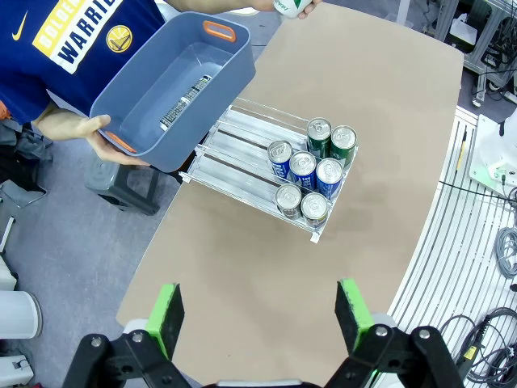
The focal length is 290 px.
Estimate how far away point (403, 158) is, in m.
0.66
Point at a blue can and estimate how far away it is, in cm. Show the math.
Position in the image: (302, 163)
Endpoints: (291, 170), (315, 170)
Span in pixels = 315 − 291 = 24 px
Real span ≈ 4.6 cm
Depth = focal length × real span / span in pixels = 290 × 4.6 / 24 = 55.6 cm
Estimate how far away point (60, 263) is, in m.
1.76
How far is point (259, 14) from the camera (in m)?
2.04
